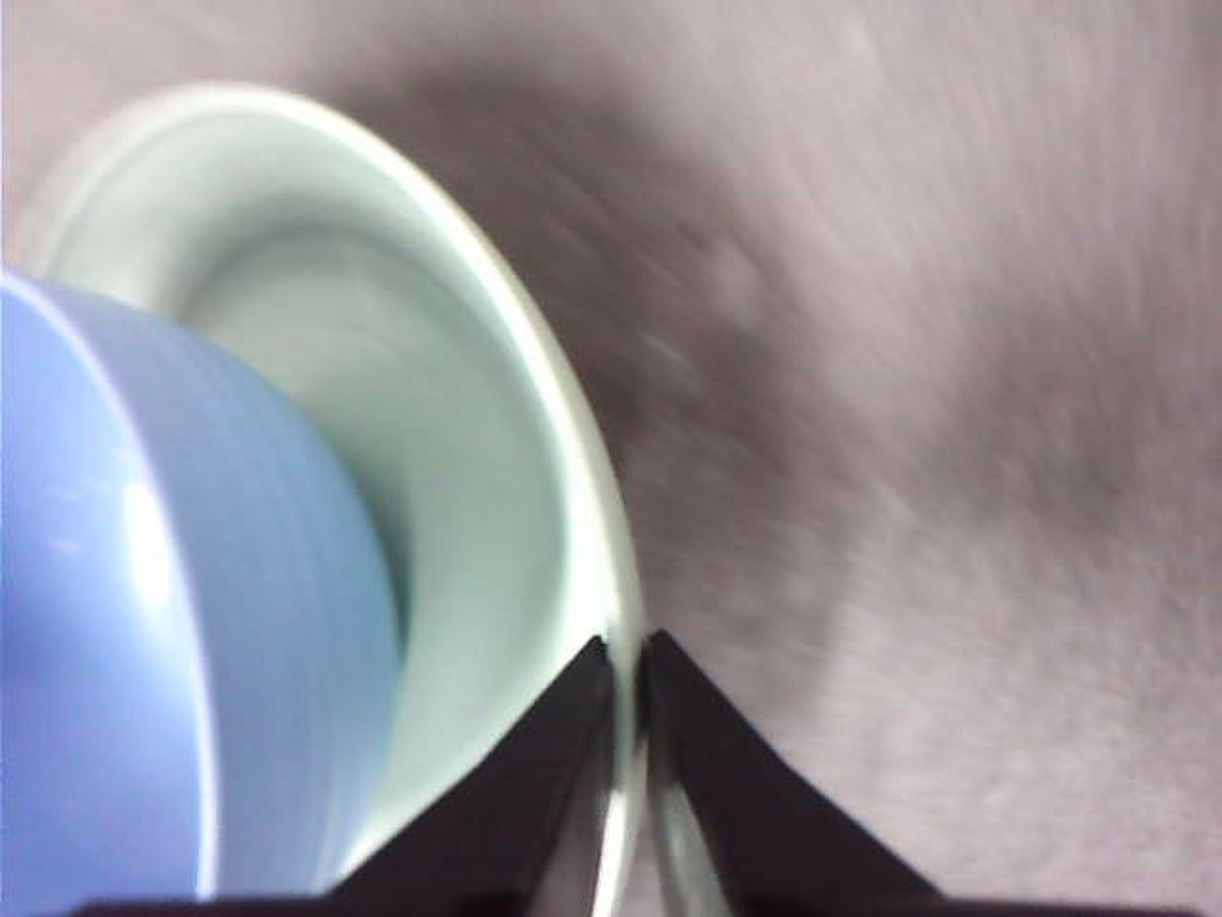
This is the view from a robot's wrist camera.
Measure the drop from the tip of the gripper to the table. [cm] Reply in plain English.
The drop is 4.9 centimetres.
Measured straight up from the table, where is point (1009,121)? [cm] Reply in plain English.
It's 0.0 centimetres up.
